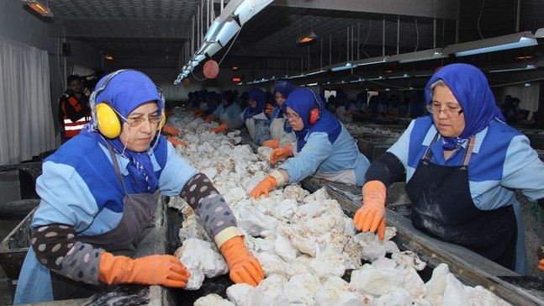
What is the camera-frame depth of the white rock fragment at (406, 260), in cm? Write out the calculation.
Edge pixels: (391, 254), (426, 264)
Actual span across the line of sight: about 17.8 cm
Apparent span = sqrt((426 - 391)^2 + (264 - 254)^2) = 36 px
Focal length: about 380 px
Distance from the camera = focal length * actual span / apparent span = 380 * 17.8 / 36 = 187.9 cm
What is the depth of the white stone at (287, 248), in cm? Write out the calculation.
Edge pixels: (276, 237), (293, 260)
Actual span across the line of sight: about 14.0 cm
Apparent span = sqrt((293 - 276)^2 + (260 - 237)^2) = 29 px
Distance from the camera = focal length * actual span / apparent span = 380 * 14.0 / 29 = 183.4 cm
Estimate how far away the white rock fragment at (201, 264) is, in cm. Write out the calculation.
Edge pixels: (189, 238), (211, 278)
Actual span across the line of sight: about 20.3 cm
Apparent span = sqrt((211 - 189)^2 + (278 - 238)^2) = 46 px
Distance from the camera = focal length * actual span / apparent span = 380 * 20.3 / 46 = 167.7 cm
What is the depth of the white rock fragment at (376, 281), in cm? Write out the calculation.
Edge pixels: (350, 279), (403, 284)
Actual span across the line of sight: about 20.8 cm
Apparent span = sqrt((403 - 350)^2 + (284 - 279)^2) = 53 px
Distance from the camera = focal length * actual span / apparent span = 380 * 20.8 / 53 = 149.1 cm
